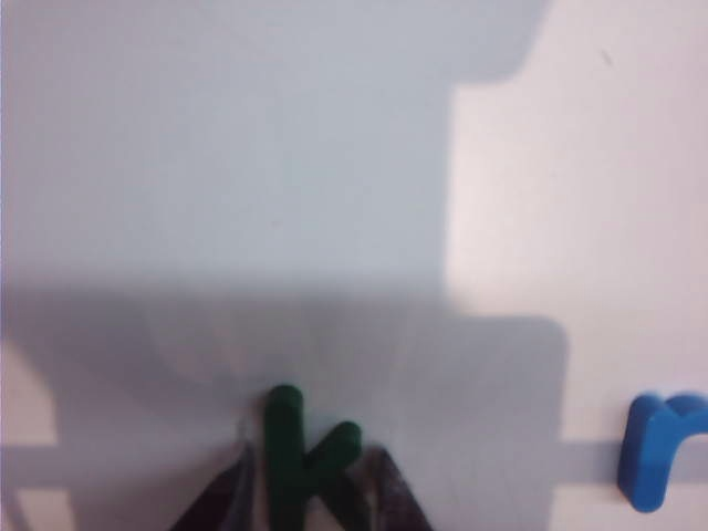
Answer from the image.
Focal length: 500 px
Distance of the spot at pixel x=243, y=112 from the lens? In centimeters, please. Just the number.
8.2
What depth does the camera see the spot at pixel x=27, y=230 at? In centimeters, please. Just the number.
8.7
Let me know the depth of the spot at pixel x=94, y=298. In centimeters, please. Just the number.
9.0
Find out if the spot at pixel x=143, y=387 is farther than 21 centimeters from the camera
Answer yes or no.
no
